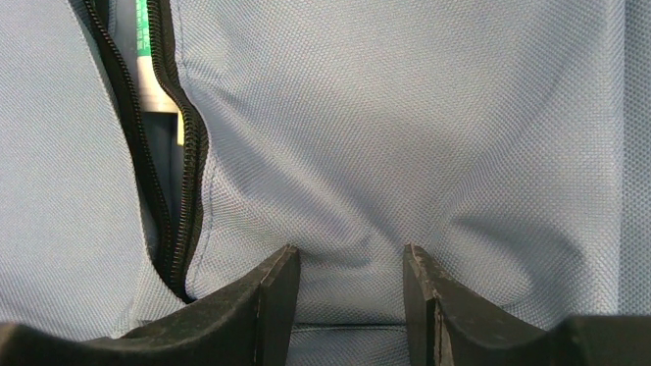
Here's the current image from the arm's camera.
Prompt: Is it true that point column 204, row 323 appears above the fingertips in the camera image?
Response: No.

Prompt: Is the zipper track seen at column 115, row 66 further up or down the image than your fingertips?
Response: Up.

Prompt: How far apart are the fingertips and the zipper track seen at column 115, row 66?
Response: 117 mm.

